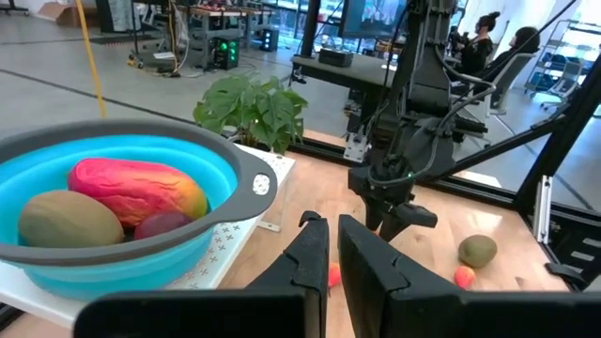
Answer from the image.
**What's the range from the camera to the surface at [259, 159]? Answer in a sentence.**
Seen from the camera, the surface at [259, 159] lies at a depth of 28.3 centimeters.

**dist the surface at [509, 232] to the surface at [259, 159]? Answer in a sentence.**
The 3D distance between the surface at [509, 232] and the surface at [259, 159] comes to 62.8 centimeters.

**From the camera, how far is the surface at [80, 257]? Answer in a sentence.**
The camera sees the surface at [80, 257] at a depth of 15.4 centimeters.

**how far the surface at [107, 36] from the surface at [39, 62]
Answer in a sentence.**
The direct distance between the surface at [107, 36] and the surface at [39, 62] works out to 155.4 centimeters.

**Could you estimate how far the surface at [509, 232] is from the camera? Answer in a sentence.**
From where the picture was taken, the surface at [509, 232] is about 65.2 centimeters away.

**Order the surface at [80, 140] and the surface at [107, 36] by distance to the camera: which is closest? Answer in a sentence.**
Comparing the surface at [80, 140] and the surface at [107, 36], the smaller distance from the camera belongs to the surface at [80, 140].

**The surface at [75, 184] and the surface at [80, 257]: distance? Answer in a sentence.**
The actual distance between the surface at [75, 184] and the surface at [80, 257] is close to 13.1 centimeters.

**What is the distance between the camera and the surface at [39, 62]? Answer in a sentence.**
Along the camera's viewing axis, the surface at [39, 62] is 367.1 centimeters out.

